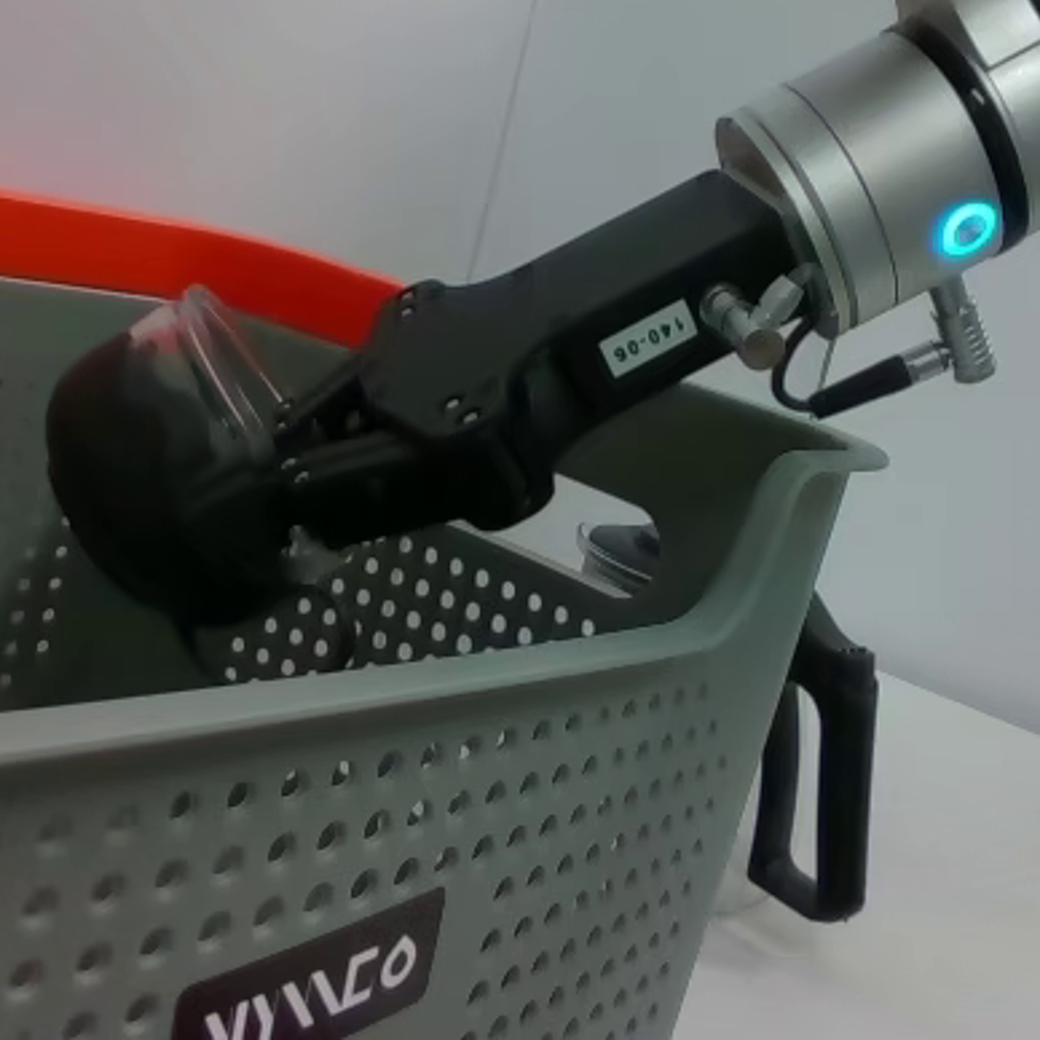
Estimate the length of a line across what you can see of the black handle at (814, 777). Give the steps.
Actual span ≈ 10.3 cm
Edge pixels: (804, 917), (827, 609)
Span in the image = √((827 - 804)² + (917 - 609)²) = 309 px
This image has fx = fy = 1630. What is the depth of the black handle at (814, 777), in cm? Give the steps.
Distance = focal length × actual span / span in the image = 1630 × 10.3 / 309 = 54.3 cm
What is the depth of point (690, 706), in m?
0.344
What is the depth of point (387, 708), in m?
0.247
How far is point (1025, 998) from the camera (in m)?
0.578
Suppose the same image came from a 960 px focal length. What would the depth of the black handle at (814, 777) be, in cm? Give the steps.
Distance = focal length × actual span / span in the image = 960 × 10.3 / 309 = 32.0 cm
